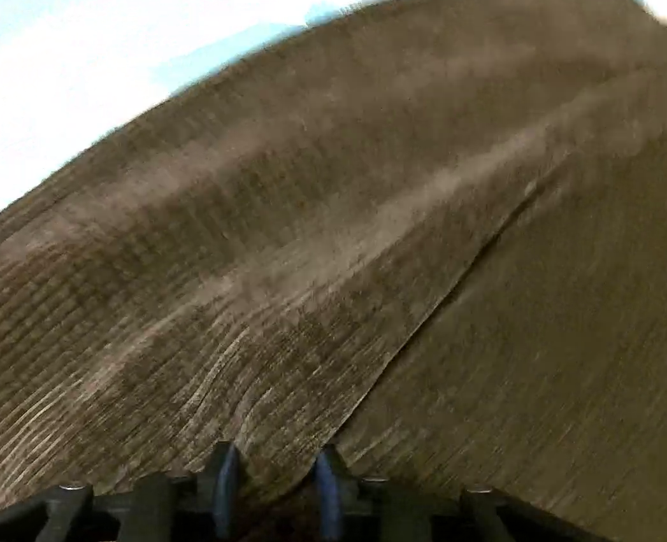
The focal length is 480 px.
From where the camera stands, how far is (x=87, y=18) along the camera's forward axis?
384 mm

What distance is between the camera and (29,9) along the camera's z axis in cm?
40.7

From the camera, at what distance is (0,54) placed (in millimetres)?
358

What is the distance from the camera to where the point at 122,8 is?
1.280ft

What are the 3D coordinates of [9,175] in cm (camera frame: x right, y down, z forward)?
(-22.3, -7.7, 27.3)

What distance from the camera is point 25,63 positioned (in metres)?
0.345

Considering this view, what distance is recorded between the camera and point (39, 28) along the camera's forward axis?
1.247 ft

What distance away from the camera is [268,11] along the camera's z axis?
38.3 cm

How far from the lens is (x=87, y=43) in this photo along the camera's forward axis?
357 mm

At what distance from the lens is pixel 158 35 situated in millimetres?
359
